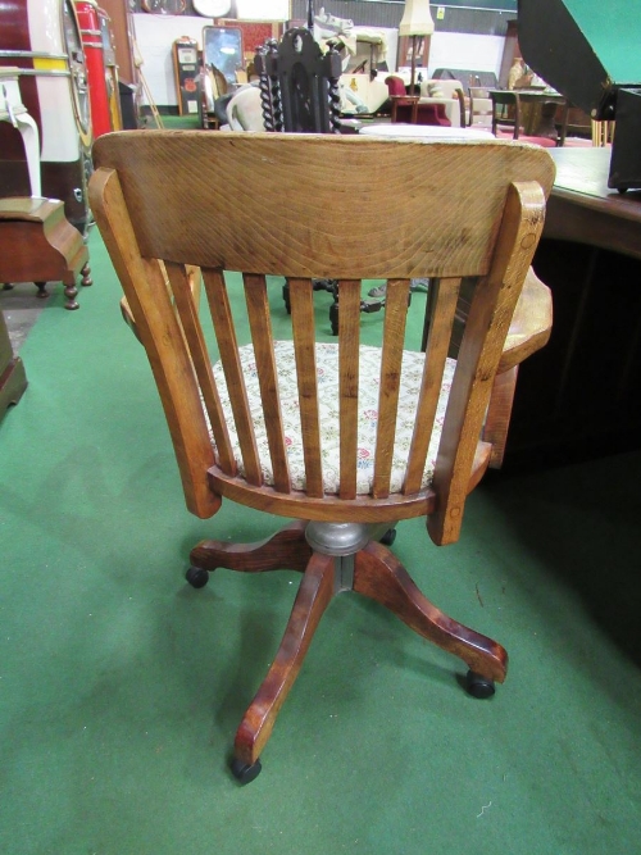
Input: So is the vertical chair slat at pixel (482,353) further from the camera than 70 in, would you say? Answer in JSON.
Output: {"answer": false}
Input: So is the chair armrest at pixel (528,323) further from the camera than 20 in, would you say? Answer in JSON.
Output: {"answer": true}
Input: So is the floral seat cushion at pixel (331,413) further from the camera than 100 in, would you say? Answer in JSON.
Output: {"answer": false}
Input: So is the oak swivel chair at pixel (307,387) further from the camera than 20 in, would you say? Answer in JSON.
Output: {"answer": true}
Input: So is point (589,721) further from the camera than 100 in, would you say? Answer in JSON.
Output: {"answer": false}
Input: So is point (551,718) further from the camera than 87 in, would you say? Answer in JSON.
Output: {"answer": false}
